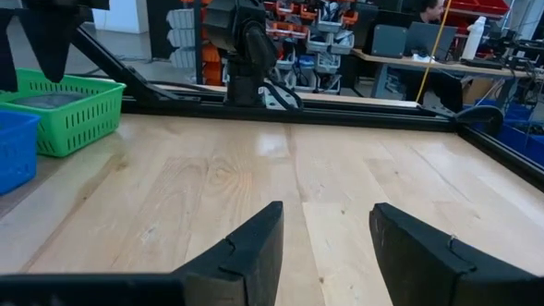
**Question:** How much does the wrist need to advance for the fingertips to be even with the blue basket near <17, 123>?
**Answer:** About 6.3 inches.

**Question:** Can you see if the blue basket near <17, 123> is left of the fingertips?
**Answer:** Yes.

